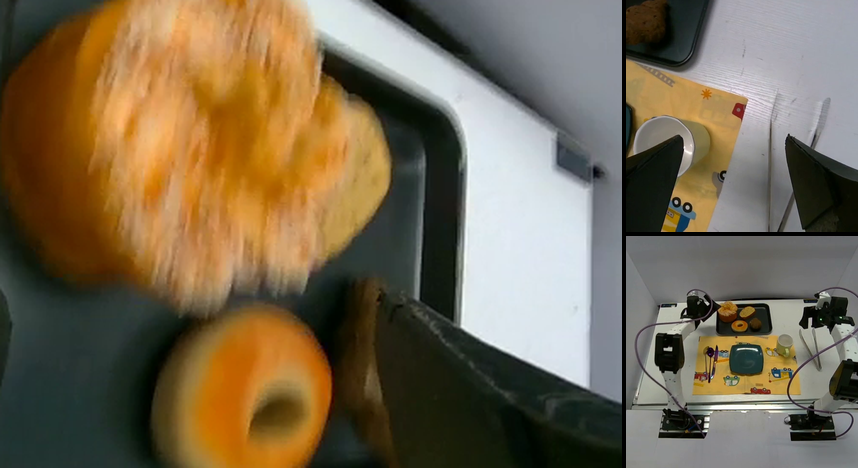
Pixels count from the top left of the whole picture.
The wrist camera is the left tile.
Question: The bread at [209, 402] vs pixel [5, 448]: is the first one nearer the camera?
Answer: No

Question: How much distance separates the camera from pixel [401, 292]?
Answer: About 0.453 m.

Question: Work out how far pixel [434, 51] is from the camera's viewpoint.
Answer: Roughly 0.492 m from the viewpoint.

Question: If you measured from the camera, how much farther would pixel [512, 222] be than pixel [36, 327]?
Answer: Pixel [512, 222] sits 0.360 m further back.

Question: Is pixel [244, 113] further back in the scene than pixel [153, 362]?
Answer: No

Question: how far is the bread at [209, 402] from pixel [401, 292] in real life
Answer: It's about 0.212 m.

